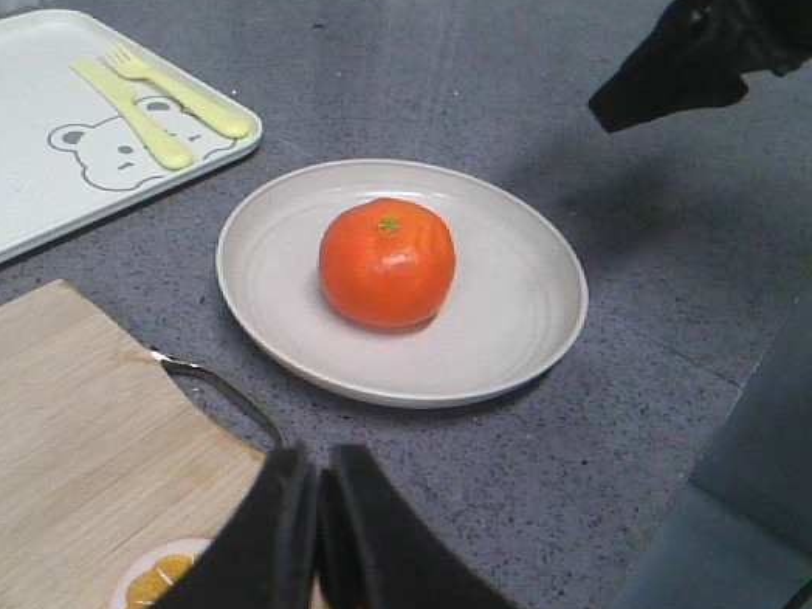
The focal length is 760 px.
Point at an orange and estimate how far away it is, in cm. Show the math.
Position in the image: (386, 251)
Edge pixels: (319, 263), (454, 263)
Span in the image = 454 - 319 = 135 px
Actual span ≈ 6.9 cm
Depth = focal length * actual span / span in the image = 760 * 6.9 / 135 = 38.8 cm
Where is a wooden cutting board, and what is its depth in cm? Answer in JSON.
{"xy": [11, 461], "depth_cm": 31.4}
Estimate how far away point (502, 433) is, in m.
0.364
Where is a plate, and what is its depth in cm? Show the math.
Position in the image: (510, 315)
Edge pixels: (217, 247), (583, 320)
Span in the image = sqrt((583 - 217)^2 + (320 - 247)^2) = 373 px
Actual span ≈ 19.3 cm
Depth = focal length * actual span / span in the image = 760 * 19.3 / 373 = 39.3 cm
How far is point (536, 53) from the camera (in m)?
0.678
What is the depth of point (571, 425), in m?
0.369
